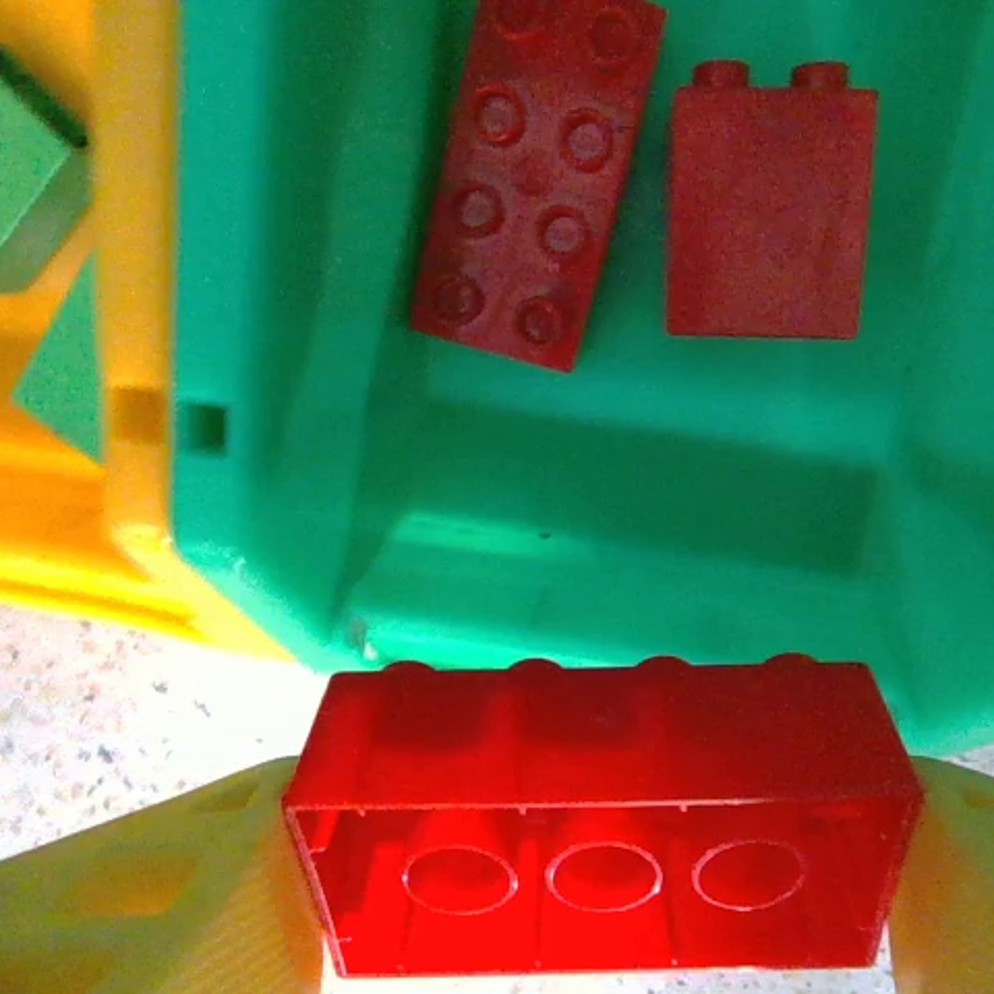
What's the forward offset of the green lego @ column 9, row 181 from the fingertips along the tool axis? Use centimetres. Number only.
9.7
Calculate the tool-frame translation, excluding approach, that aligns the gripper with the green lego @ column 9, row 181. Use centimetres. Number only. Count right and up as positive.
(-11.4, 6.0)
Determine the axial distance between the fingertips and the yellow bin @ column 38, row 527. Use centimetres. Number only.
6.2
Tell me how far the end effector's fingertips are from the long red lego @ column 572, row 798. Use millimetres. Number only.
14
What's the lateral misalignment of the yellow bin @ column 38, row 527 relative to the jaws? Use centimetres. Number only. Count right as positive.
-10.4
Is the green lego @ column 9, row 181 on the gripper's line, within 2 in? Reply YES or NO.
NO
